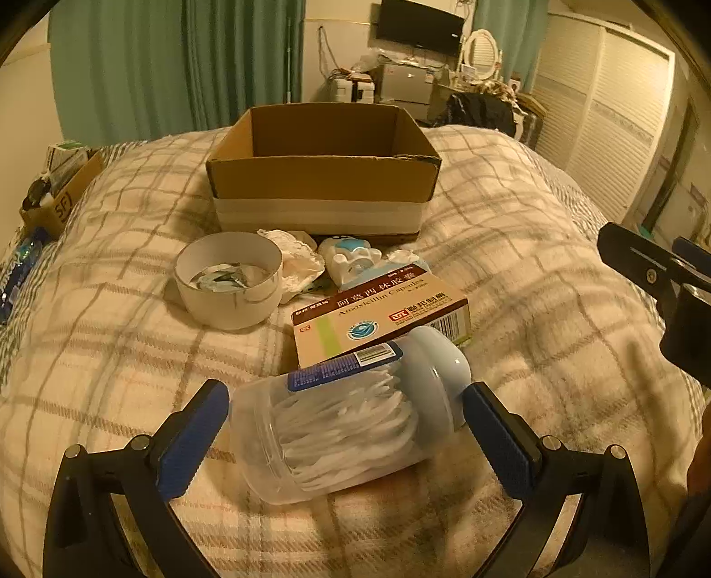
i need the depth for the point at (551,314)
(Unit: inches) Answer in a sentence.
Seen from the camera, the point at (551,314) lies at a depth of 5.7 in.
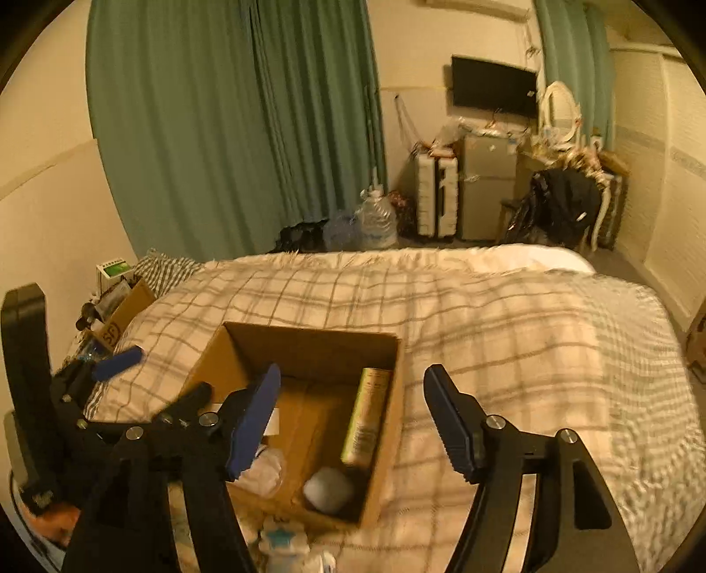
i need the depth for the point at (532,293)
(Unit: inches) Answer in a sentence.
Seen from the camera, the point at (532,293) lies at a depth of 13.0 in.
